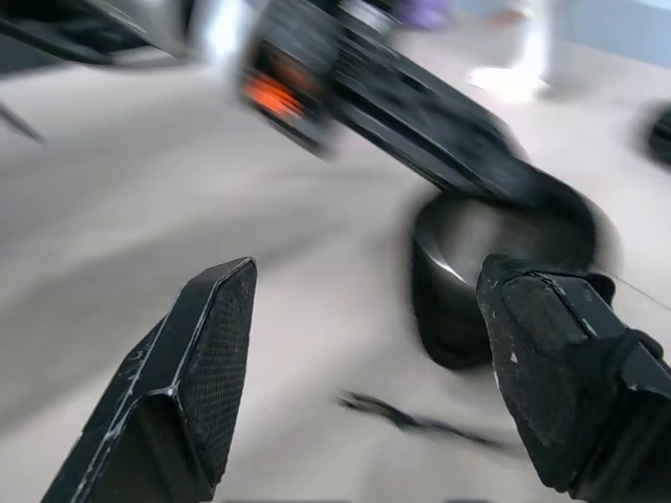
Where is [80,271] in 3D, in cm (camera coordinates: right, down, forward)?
(-14.4, 1.2, 23.3)

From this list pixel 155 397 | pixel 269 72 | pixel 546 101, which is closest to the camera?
pixel 155 397

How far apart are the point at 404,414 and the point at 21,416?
159 millimetres

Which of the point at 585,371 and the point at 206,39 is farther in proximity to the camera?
the point at 206,39

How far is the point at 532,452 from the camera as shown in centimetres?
7.6

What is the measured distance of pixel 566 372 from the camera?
0.207 feet

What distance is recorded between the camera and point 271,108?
0.458 ft

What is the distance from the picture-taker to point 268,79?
0.136 metres

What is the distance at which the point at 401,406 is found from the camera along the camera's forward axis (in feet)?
0.566

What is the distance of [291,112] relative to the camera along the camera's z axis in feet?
0.453

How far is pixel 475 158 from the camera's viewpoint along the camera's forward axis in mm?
142

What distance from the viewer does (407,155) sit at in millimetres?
144

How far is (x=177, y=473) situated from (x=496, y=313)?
66mm

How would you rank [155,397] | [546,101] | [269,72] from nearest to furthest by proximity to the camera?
[155,397] < [269,72] < [546,101]

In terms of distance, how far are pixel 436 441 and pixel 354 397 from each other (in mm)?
36

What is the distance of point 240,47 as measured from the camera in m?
0.132

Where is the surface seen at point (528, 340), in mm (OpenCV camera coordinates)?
(34, 15, 72)

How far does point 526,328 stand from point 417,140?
84 mm

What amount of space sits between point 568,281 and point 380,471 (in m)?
0.112

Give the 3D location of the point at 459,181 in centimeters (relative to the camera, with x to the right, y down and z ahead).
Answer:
(4.5, -2.4, 14.5)

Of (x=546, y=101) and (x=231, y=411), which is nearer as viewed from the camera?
(x=231, y=411)
